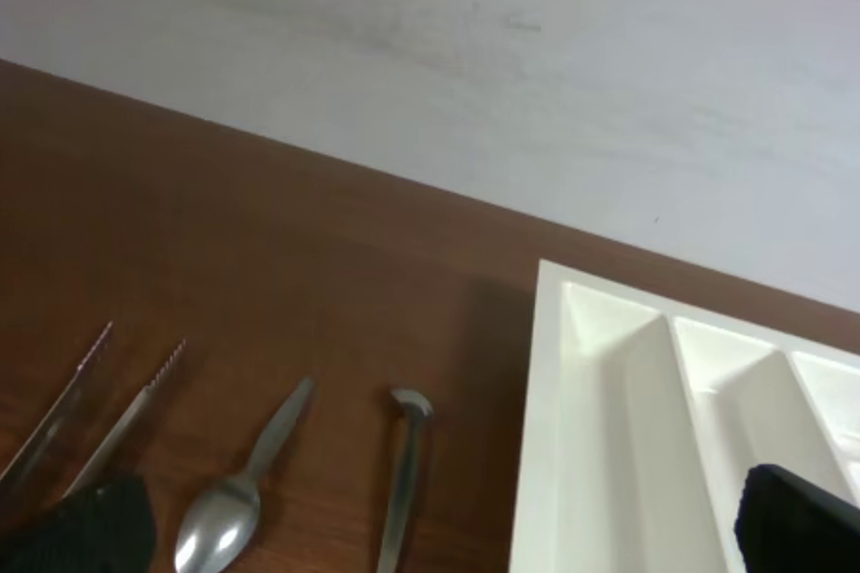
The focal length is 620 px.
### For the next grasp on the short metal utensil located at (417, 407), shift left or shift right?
left

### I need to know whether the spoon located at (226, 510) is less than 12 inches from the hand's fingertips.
yes

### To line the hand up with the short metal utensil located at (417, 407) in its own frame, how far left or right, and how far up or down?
left 0.8 inches / down 5.8 inches

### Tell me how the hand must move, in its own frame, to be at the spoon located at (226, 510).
left 3.7 inches / down 5.0 inches / forward 4.7 inches

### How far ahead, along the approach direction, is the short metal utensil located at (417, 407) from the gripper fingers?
about 8.4 inches

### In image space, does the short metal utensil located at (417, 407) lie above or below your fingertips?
above

